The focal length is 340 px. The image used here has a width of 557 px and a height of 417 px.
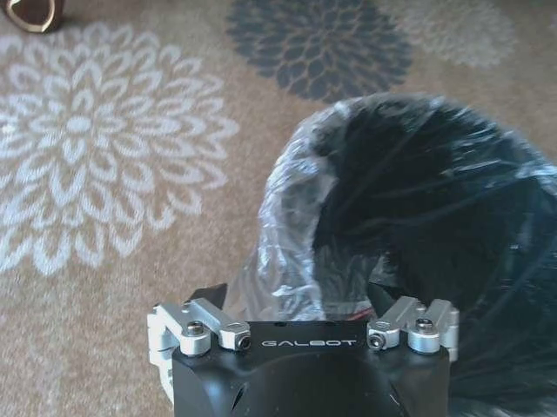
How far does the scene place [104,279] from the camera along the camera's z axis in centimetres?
40.3

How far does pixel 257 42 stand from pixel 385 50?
0.26 m

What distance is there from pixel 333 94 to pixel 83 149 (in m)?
0.41

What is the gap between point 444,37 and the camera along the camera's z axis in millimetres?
745

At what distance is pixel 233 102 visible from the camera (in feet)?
1.84

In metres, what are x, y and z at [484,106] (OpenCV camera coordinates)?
(0.401, -0.210, 0.667)

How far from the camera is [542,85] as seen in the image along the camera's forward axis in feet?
2.38

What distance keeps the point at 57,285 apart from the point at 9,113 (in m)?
0.27

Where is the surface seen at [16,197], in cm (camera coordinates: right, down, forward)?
(-33.2, -2.0, 42.8)

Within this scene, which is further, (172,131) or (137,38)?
(137,38)

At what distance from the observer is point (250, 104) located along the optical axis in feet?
1.85

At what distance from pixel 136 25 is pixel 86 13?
85mm

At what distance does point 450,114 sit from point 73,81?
0.54m

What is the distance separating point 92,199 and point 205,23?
0.40 meters

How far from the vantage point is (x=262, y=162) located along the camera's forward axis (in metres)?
0.52

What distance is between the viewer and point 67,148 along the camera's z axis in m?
0.47

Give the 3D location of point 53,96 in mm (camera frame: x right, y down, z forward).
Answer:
(-337, -174, 505)

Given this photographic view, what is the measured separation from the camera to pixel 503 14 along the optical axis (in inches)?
32.66

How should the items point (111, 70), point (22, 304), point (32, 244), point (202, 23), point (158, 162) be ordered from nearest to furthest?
point (22, 304)
point (32, 244)
point (158, 162)
point (111, 70)
point (202, 23)

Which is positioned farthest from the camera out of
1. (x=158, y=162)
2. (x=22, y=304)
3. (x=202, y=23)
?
(x=202, y=23)

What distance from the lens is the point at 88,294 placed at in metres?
0.39

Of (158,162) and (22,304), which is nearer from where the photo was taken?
(22,304)

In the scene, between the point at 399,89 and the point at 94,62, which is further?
the point at 399,89
